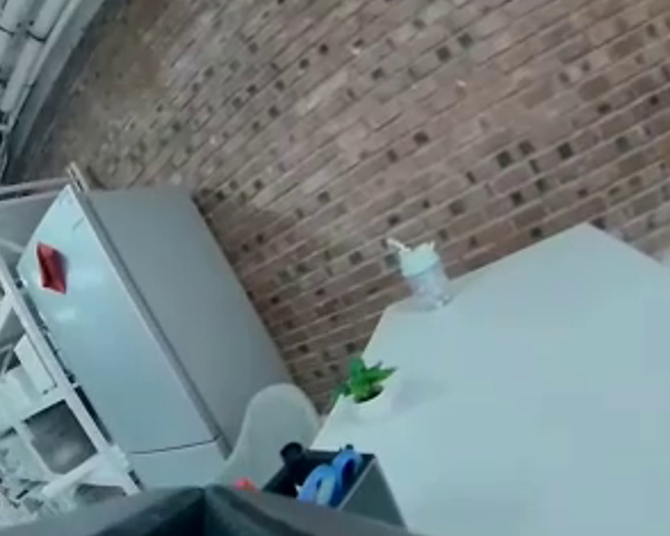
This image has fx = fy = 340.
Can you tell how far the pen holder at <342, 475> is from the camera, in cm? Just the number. 24.3
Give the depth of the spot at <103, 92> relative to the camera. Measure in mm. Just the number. 1316
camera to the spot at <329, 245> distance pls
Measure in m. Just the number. 1.259
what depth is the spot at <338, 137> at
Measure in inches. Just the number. 45.7
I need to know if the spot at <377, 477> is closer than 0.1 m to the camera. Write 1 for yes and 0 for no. 0
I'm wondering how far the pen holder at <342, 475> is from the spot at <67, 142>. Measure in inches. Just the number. 80.5
